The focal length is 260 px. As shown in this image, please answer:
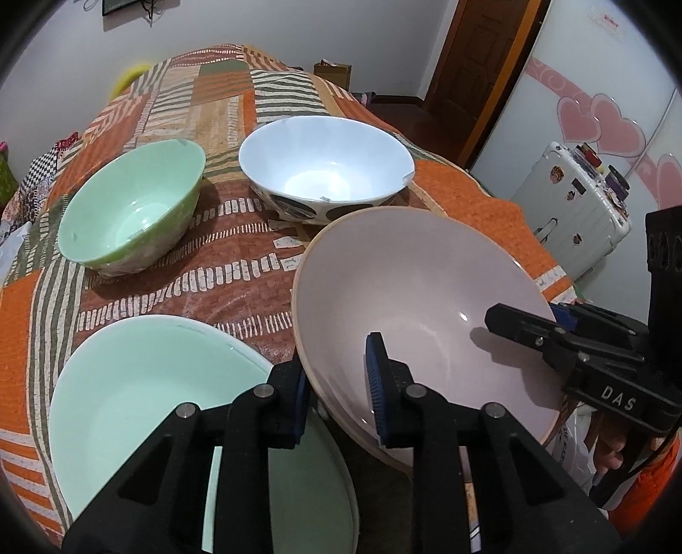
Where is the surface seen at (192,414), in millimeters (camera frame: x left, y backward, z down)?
(45, -61, 42)

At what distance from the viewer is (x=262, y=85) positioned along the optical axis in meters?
0.367

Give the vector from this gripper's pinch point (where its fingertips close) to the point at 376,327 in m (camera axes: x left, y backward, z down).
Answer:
(-0.021, -0.022, -0.004)

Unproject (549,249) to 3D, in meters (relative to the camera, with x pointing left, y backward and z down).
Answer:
(-0.658, -0.636, -0.080)

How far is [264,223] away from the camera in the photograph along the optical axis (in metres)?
0.195

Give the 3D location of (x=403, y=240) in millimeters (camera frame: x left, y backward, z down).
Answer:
(-39, -163, -22)

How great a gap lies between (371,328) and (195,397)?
107mm

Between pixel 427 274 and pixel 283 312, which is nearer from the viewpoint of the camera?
pixel 283 312

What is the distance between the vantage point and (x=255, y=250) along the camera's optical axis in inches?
6.86

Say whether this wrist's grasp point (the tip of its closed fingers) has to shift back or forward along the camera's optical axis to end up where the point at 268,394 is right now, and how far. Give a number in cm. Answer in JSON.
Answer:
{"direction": "back", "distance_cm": 5.7}

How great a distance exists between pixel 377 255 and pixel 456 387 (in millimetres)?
96

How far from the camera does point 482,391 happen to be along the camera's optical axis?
0.431ft

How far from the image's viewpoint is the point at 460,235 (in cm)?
16.6

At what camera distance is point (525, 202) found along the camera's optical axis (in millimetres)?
683

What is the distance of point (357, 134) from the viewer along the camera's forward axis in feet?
0.776

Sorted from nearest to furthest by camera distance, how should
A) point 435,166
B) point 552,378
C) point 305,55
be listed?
point 552,378
point 435,166
point 305,55

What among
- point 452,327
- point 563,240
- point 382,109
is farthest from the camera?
point 382,109

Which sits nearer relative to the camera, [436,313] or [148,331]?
[148,331]

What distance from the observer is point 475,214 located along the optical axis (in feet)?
0.674

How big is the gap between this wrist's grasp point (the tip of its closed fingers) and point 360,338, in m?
0.016

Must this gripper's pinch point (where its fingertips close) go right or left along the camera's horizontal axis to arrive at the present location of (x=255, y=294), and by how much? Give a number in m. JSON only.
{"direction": "left", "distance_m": 0.052}

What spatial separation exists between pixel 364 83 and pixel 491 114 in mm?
1101

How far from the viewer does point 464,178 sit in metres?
0.257

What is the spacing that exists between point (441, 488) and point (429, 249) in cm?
14.8

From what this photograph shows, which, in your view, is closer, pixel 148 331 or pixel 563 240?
pixel 148 331

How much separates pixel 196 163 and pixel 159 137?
0.215 m

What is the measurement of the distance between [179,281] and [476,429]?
0.179 m
